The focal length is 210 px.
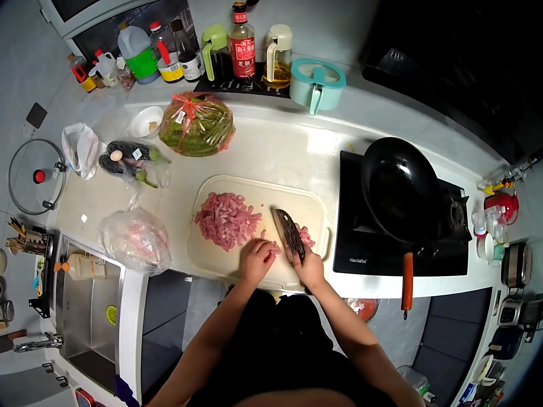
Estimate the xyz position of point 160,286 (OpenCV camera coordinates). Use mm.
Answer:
(-671, 513, 1080)

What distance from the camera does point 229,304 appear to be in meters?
0.439

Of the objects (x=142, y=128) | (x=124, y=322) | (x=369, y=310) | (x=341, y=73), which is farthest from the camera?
(x=369, y=310)

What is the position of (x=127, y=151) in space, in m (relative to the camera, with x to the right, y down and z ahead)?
(-0.550, -0.204, 0.649)

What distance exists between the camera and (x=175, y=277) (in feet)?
3.975

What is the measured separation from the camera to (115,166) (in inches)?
24.43

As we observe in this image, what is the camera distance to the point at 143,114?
681mm

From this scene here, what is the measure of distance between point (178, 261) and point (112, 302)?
0.604 metres

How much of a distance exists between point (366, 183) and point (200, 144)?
0.535 m

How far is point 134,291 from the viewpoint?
0.565 metres

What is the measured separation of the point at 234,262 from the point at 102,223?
52.1 cm

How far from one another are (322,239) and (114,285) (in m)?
0.982

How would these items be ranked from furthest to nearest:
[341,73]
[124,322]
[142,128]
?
[142,128] → [124,322] → [341,73]

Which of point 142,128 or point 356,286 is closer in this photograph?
point 356,286

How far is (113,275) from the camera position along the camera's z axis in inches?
29.93

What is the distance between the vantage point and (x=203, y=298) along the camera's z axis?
130.7 centimetres

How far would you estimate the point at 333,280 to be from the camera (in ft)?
2.014

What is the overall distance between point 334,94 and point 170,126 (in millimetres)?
507

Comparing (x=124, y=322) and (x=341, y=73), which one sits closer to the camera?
(x=341, y=73)

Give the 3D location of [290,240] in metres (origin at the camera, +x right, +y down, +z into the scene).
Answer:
(0.053, 0.099, 0.562)

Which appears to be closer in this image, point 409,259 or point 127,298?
point 409,259

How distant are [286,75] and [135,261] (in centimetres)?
74.9

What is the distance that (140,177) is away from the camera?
0.642m
